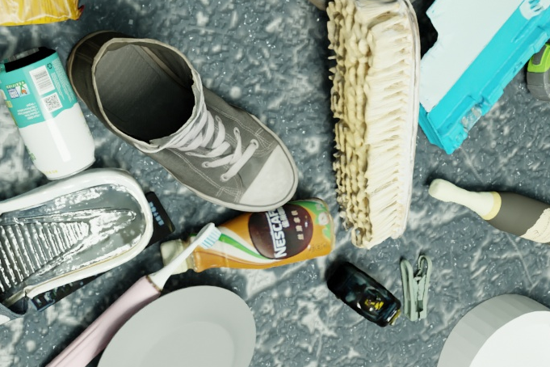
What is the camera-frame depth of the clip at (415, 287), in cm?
83.0
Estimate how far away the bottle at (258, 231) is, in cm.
72.1
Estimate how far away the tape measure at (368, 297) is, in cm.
77.8
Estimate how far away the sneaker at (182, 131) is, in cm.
63.0
